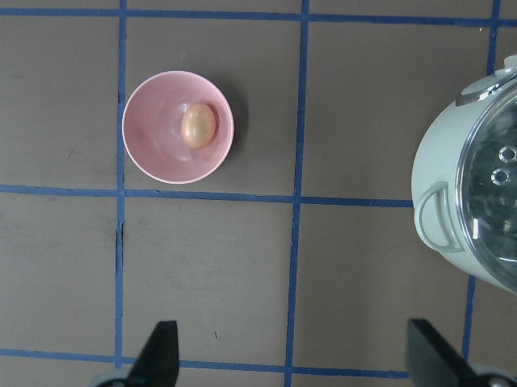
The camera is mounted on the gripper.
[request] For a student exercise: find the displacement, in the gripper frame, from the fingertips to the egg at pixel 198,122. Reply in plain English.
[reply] Head 3.5 inches left, 4.5 inches up and 12.3 inches forward.
